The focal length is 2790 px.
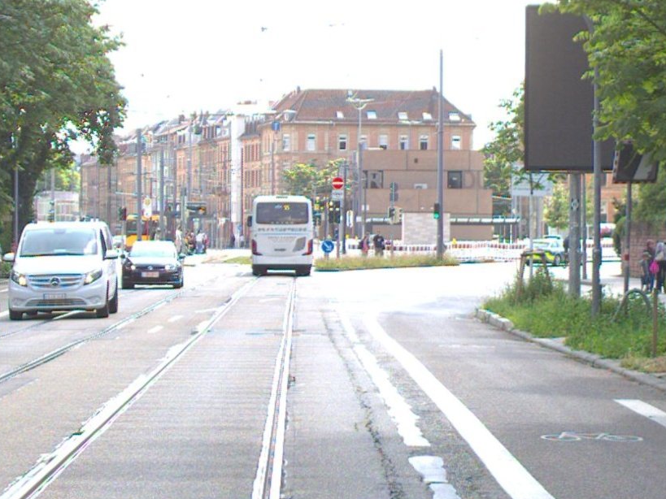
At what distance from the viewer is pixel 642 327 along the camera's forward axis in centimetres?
3787

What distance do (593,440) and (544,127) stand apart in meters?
38.1

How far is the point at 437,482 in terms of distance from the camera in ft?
56.8

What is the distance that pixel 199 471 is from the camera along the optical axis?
18.0 meters

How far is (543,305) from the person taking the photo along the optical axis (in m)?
56.5

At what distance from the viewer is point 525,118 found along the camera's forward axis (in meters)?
58.9

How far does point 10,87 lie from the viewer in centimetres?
7468

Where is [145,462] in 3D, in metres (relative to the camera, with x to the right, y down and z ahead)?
(-1.26, 1.42, 18.68)

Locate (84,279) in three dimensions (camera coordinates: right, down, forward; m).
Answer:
(-4.80, 0.58, 53.91)

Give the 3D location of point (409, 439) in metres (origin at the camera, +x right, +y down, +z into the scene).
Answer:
(0.57, 1.40, 20.73)

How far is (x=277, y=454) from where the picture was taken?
765 inches

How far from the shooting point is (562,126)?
51.9m

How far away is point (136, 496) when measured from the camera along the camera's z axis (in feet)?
53.2

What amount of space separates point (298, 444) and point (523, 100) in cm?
3894
